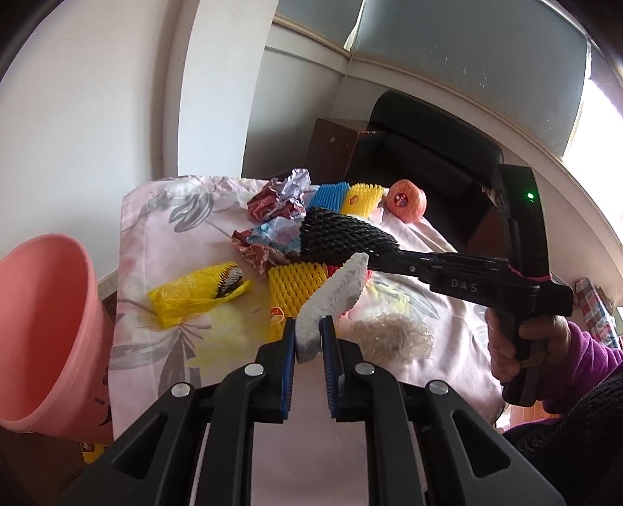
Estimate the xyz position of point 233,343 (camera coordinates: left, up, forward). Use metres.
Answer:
(0.064, -0.067, 0.186)

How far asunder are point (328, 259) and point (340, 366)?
0.493 ft

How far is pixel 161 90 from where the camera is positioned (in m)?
0.442

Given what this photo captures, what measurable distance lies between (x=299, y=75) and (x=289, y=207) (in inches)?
46.36

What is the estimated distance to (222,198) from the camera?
32.4cm

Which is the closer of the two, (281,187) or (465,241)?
(281,187)

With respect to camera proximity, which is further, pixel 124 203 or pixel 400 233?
pixel 400 233

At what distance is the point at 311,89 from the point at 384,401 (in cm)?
154.6

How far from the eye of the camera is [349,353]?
8.9cm

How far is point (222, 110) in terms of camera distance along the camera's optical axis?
568 mm

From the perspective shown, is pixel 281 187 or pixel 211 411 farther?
pixel 281 187

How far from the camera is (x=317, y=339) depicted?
4.40 inches

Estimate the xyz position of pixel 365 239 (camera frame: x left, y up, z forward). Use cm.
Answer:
(-5.4, 2.3, 22.8)

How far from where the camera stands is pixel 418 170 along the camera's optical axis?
3.607ft

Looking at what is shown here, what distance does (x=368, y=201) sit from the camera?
329 mm

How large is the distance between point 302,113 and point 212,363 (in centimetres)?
148.4

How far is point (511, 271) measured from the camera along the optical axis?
0.407ft

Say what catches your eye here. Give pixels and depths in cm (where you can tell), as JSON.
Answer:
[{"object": "yellow wrapper", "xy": [195, 292], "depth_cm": 18.7}, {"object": "pink bin", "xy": [43, 331]}, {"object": "white foam sleeve", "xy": [335, 288], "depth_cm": 13.9}]
